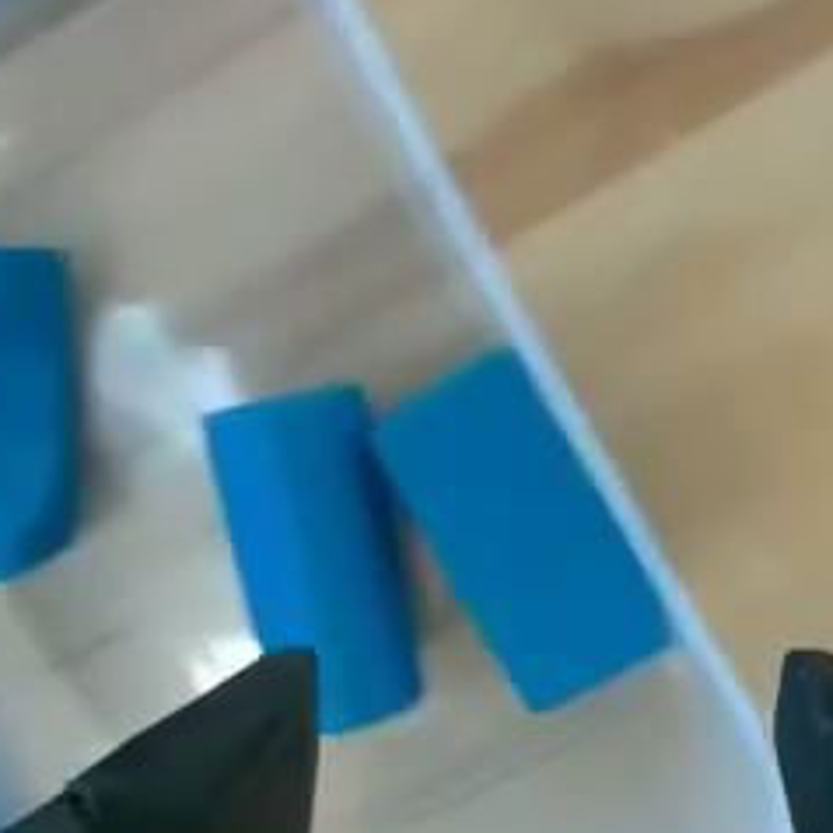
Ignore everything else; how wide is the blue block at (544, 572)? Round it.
0.03 meters

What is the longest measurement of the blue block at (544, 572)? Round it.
0.06 meters

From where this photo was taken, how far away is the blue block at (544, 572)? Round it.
0.20 meters

